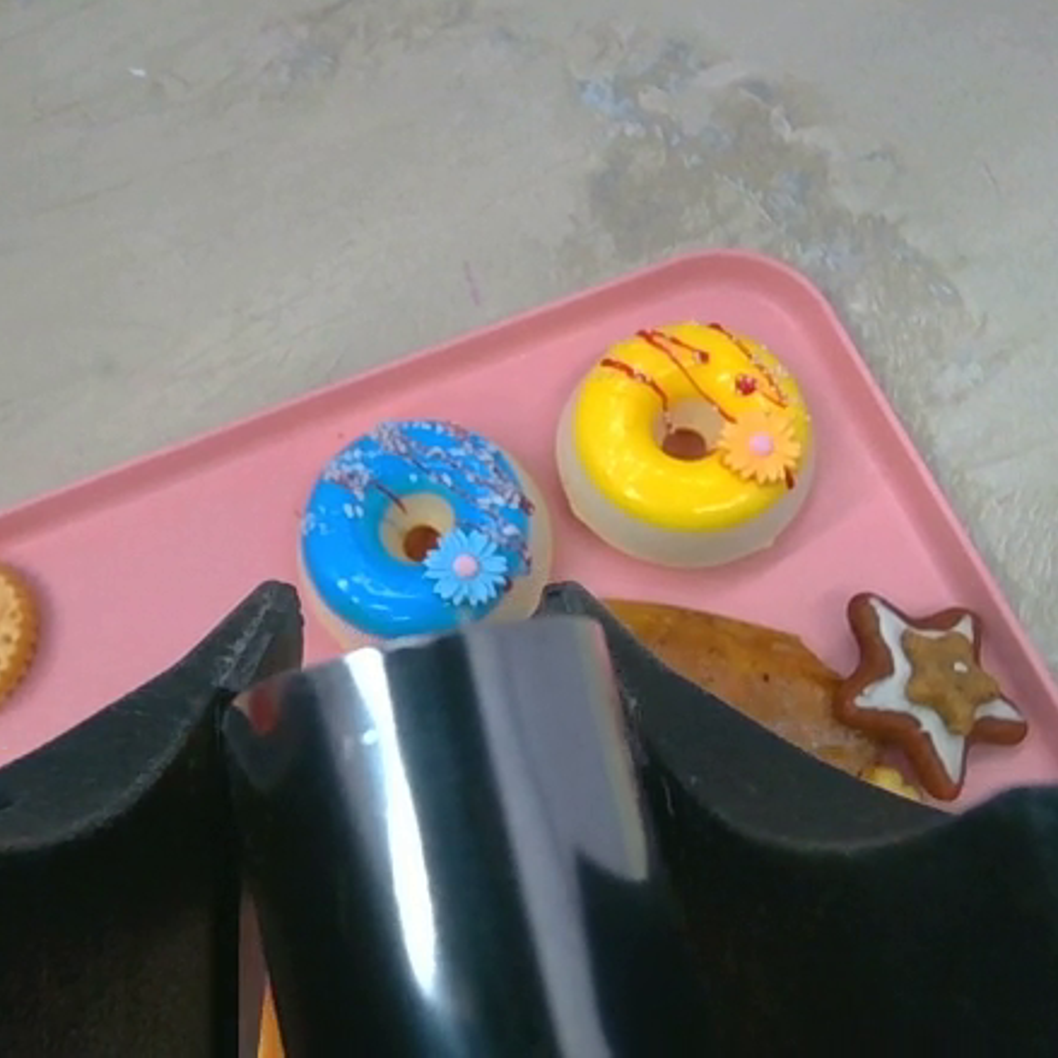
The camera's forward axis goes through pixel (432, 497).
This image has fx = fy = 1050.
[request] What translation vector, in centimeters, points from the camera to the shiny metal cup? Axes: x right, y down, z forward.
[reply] (0.1, 2.6, 7.6)
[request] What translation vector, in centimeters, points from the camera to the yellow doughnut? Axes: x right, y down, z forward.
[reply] (6.8, -1.1, 28.3)
